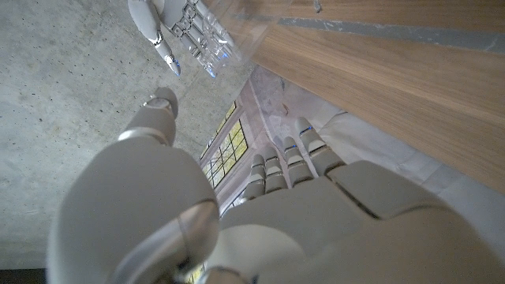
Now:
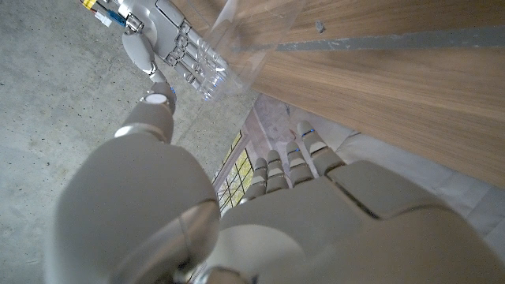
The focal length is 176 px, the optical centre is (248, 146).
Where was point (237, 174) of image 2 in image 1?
[230, 143]
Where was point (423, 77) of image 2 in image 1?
[398, 65]
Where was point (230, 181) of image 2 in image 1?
[223, 150]
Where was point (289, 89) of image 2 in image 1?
[285, 64]
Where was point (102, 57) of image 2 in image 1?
[92, 9]
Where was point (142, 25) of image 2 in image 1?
out of view
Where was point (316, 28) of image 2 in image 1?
[314, 7]
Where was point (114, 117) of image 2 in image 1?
[107, 76]
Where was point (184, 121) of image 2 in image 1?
[179, 87]
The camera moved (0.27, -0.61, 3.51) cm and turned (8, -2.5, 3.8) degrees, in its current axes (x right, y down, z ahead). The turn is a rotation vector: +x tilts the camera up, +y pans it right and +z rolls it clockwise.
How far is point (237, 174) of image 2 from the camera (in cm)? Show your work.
Same point in image 1: (230, 143)
Lens distortion: small
Without the rotation = (230, 143) rotated by (-8, 2.5, -3.8) degrees = (238, 169)
Shift in y = 169 - 174 = -5 px, too small to triangulate
Depth by eye: about 71.5 cm
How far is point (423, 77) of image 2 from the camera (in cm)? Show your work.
Same point in image 1: (398, 65)
Lens distortion: small, but non-square pixels can throw off triangulation
Depth by eye: about 20.0 cm
